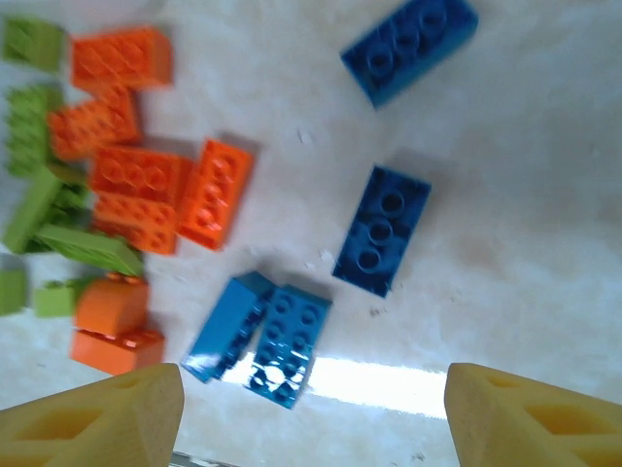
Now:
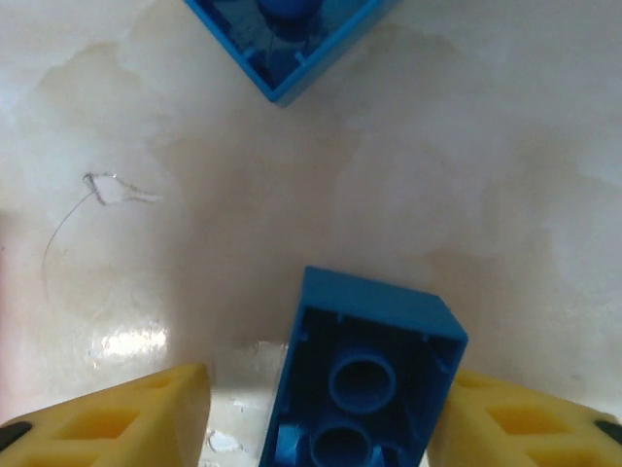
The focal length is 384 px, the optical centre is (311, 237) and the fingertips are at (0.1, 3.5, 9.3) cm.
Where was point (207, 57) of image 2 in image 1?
[351, 93]
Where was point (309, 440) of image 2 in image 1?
[367, 229]
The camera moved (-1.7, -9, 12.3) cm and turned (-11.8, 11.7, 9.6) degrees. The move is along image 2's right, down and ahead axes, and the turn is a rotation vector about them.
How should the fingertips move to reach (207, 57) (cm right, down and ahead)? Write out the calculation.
Same point in image 1: (351, 93)
Lens distortion: small
Corrected for the turn = (351, 93) rotated by (11.8, -11.7, -9.6) degrees = (238, -6)
Disparity in y = -6 - 57 = -63 px
Pixels from centre = -6 - 237 = -243 px
Depth = (focal length · move down - pixels from centre · move ahead) / disparity = (384 · (-9) - (-243) · 12.3) / (-63) = (-3456 - (-2988.9)) / (-63) = -467.1 / (-63) = 7.4 cm
Right of the camera = (x - centre x) · depth / focal length = (207 - 311) · 7.4 / 384 = -2.0 cm
Down from the camera = (y - centre y) · depth / focal length = (57 - 237) · 7.4 / 384 = -3.5 cm
From the fingertips = (right, down, depth) - fingertips = (-2.0, -3.5, 7.4) - (0.1, 3.5, 9.3) = (-2.1, -7.0, -1.9) cm
Between the fingers? no
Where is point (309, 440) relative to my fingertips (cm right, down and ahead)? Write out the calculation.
Same point in image 1: (367, 229)
Lens distortion: small
Corrected for the turn = (367, 229) rotated by (11.8, -11.7, -9.6) degrees = (280, 146)
Disparity in y = 146 - 440 = -294 px
Pixels from centre = 146 - 237 = -91 px
Depth = (focal length · move down - pixels from centre · move ahead) / disparity = (384 · (-9) - (-91) · 12.3) / (-294) = (-3456 - (-1119.3)) / (-294) = -2336.7 / (-294) = 7.9 cm
Right of the camera = (x - centre x) · depth / focal length = (309 - 311) · 7.9 / 384 = 0.0 cm
Down from the camera = (y - centre y) · depth / focal length = (440 - 237) · 7.9 / 384 = 4.2 cm
From the fingertips = (right, down, depth) - fingertips = (0.0, 4.2, 7.9) - (0.1, 3.5, 9.3) = (-0.1, 0.7, -1.4) cm
Between the fingers? yes
